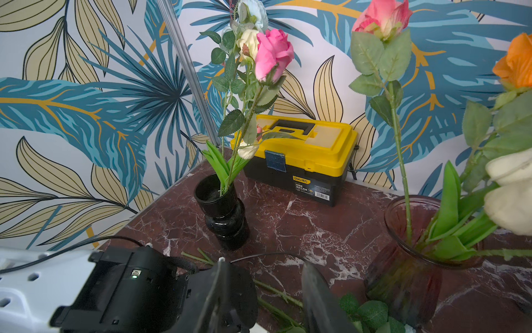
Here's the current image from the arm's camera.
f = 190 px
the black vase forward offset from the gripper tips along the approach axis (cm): 27.0
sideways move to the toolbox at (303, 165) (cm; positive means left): -10.7
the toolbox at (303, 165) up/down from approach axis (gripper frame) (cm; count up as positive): -13.5
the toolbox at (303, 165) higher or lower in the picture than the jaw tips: higher
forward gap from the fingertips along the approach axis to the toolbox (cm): 37.5
